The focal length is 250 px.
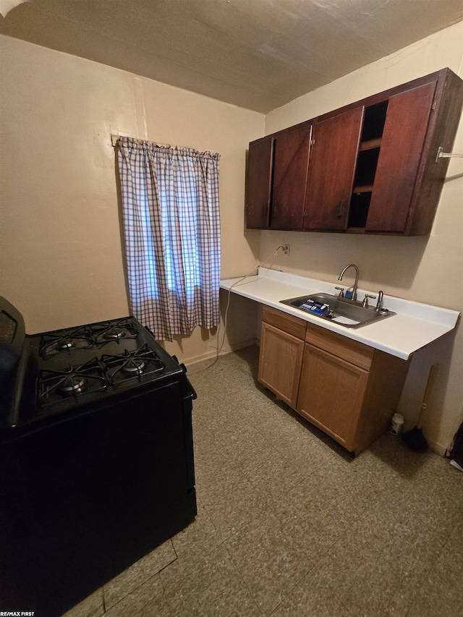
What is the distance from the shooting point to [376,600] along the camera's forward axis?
1.02m

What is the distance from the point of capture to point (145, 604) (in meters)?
1.00

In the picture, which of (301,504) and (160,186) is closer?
(301,504)

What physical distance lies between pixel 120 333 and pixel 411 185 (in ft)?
5.81

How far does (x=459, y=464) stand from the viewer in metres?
1.56

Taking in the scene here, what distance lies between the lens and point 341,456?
1646 mm

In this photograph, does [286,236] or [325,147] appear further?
[286,236]

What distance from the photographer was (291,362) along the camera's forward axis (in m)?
1.85

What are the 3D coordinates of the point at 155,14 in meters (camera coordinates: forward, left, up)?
(1.23, 0.38, 1.45)

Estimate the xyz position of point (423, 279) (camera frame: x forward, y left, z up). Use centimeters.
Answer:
(159, -123, 18)

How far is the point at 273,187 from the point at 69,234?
1.65 meters

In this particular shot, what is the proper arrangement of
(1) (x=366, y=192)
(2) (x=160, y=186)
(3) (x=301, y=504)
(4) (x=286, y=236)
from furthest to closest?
(4) (x=286, y=236) → (2) (x=160, y=186) → (1) (x=366, y=192) → (3) (x=301, y=504)

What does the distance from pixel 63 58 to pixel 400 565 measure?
3274 mm

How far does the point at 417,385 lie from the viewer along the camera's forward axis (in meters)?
1.72

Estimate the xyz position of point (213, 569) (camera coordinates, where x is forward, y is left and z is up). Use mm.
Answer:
(1103, 78, -1156)

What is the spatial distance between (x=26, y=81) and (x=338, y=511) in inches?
119

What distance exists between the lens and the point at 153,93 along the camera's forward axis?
186cm

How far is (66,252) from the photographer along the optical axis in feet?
5.96

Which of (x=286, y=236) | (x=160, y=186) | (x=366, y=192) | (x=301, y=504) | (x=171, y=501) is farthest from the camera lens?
(x=286, y=236)

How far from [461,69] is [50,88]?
2.35m

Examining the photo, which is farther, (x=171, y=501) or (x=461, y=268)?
(x=461, y=268)

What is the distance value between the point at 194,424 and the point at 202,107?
102 inches

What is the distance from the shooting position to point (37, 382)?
911mm
